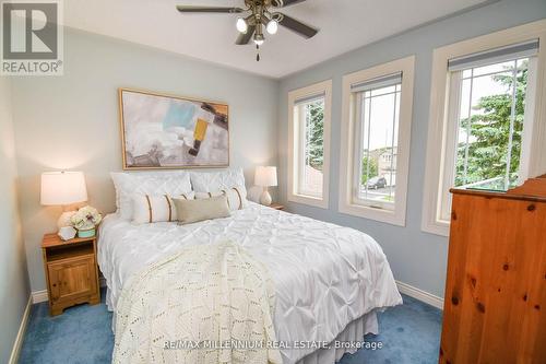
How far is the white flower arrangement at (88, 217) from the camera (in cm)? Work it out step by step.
Opposite edges: (70, 217), (102, 217)
True size ≈ 28.0 cm
Size in the image = 102 - 70 = 32 px
Focal length ≈ 240 px
Distance = focal length · true size / size in the image = 240 · 28.0 / 32 = 210.0 cm
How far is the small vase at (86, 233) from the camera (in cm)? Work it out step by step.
Opposite edges: (77, 234), (95, 232)
True size ≈ 16.4 cm
Size in the image = √((95 - 77)² + (234 - 232)²) = 18 px
Distance = focal length · true size / size in the image = 240 · 16.4 / 18 = 218.7 cm
